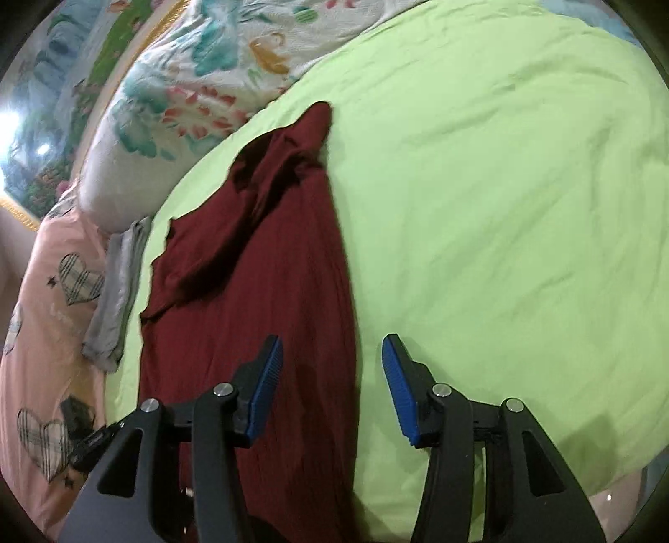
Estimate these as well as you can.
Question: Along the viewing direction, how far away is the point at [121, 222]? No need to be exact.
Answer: The point at [121, 222] sits about 71cm away.

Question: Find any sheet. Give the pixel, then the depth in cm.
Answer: [501, 208], 12cm

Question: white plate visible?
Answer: no

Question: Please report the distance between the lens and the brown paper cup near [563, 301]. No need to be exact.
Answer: No brown paper cup in view, so I can't say.

